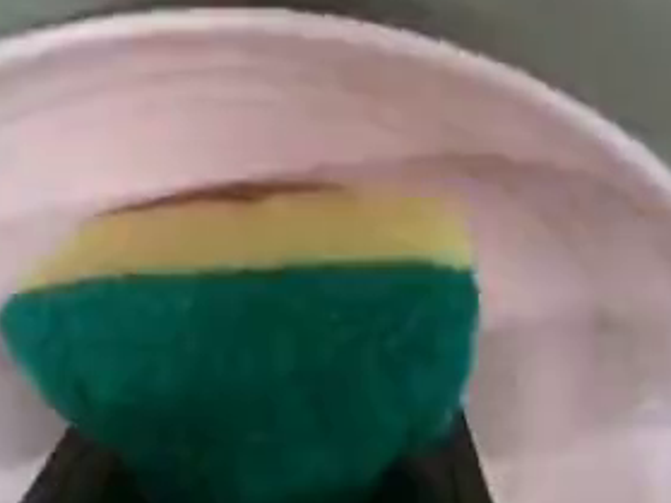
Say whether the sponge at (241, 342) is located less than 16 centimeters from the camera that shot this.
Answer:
Yes
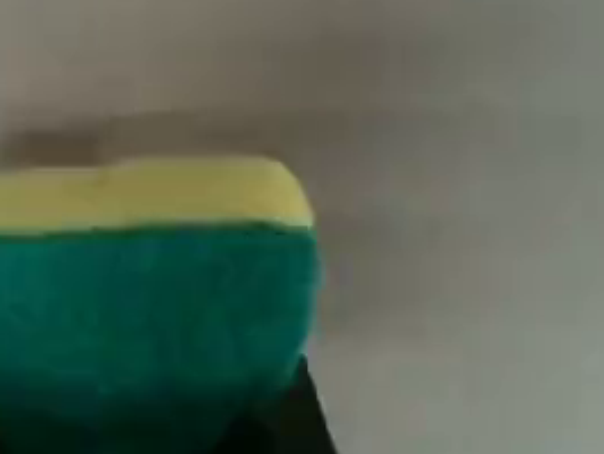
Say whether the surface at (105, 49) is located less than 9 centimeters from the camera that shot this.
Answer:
No
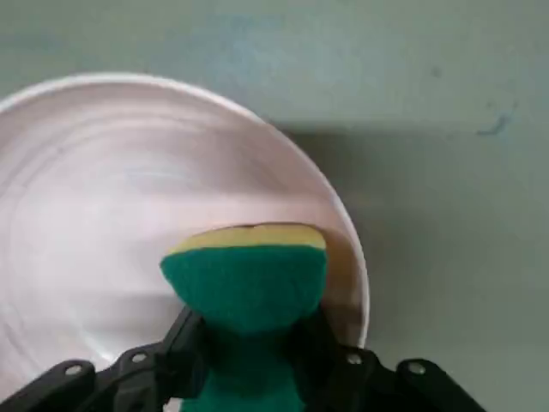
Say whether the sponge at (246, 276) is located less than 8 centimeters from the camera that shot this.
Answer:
No
